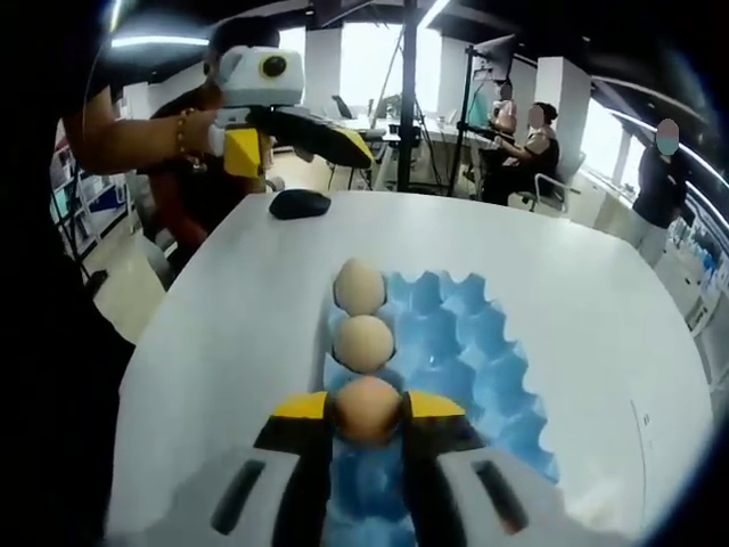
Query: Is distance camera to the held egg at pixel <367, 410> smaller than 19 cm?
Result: Yep
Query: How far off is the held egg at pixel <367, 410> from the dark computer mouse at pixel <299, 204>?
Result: 317 mm
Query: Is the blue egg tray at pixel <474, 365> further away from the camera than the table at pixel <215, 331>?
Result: Nope
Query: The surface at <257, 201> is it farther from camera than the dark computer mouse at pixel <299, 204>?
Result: Yep
